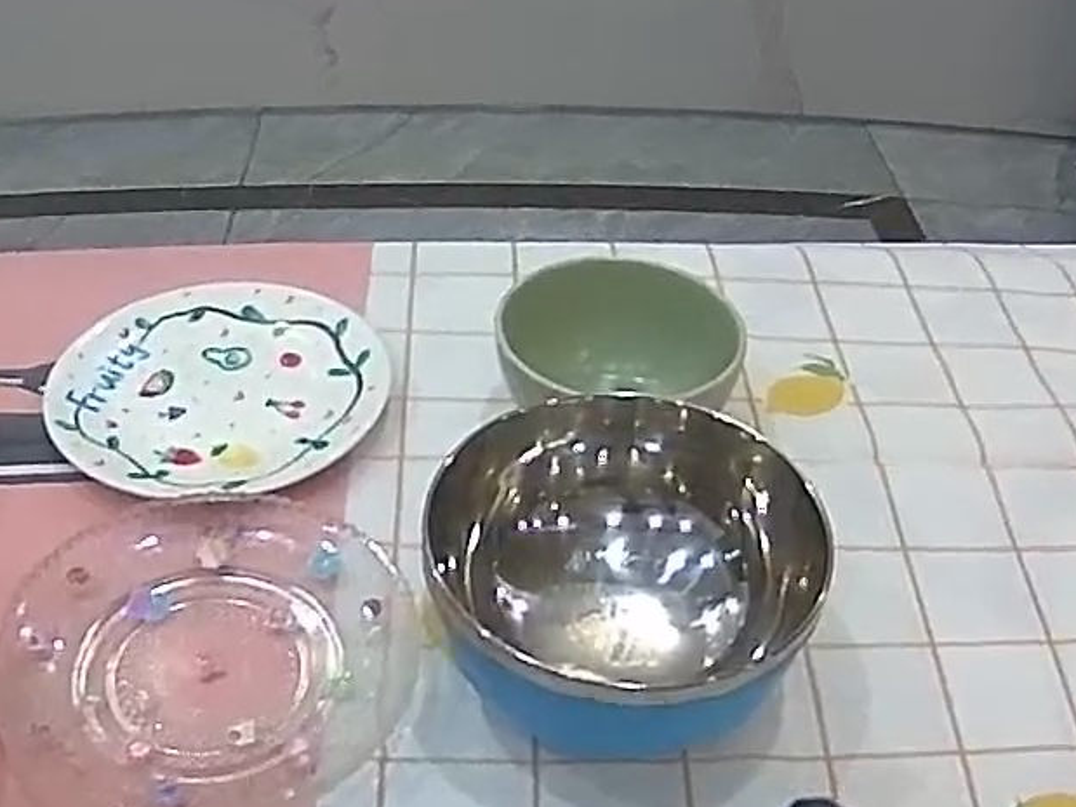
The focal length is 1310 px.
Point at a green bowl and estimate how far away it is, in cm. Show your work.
Location: (621, 336)
Edges: (492, 329), (746, 332)
Apparent span = √((746 - 492)² + (332 - 329)²) = 254 px
Real span ≈ 10.4 cm
Distance = focal length × real span / apparent span = 1310 × 10.4 / 254 = 53.6 cm
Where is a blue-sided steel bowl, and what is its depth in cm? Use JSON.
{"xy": [626, 597], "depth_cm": 43.1}
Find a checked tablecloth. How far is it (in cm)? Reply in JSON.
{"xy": [983, 440], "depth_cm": 52.9}
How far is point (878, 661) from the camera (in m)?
0.448
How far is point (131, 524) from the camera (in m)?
0.519
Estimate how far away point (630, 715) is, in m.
0.369
